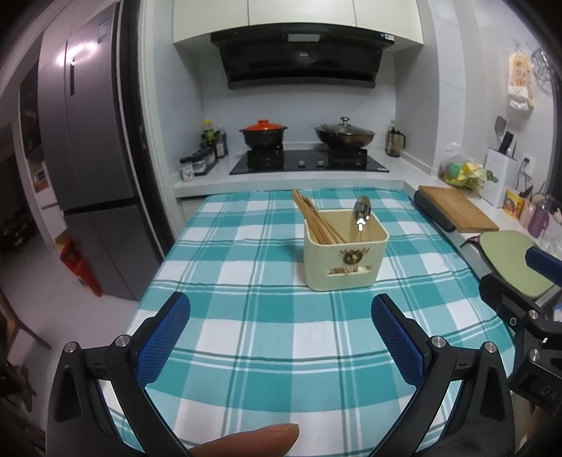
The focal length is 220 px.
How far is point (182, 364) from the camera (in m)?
0.265
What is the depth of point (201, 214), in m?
0.665
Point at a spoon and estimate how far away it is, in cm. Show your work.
Location: (361, 214)
Endpoints: (362, 195), (362, 234)
Size in pixels = 234 - 195 = 39 px
Physical size ≈ 7.4 cm
Depth = focal length * physical size / size in pixels = 220 * 7.4 / 39 = 41.7 cm
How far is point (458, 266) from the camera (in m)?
0.384
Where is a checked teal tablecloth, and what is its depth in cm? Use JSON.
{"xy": [245, 316], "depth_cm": 34.7}
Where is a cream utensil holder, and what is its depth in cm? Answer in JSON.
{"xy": [346, 260], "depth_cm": 33.9}
